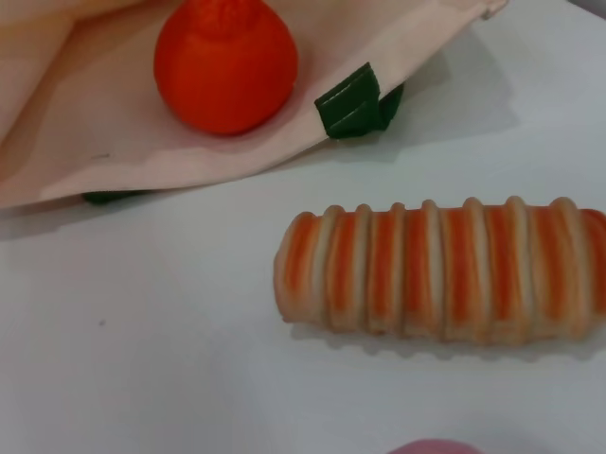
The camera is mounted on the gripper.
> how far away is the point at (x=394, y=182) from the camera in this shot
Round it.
33 cm
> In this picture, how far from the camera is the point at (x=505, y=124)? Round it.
33 cm
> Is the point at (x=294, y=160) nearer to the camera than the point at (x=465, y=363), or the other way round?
the point at (x=465, y=363)
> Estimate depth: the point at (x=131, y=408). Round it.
27 cm
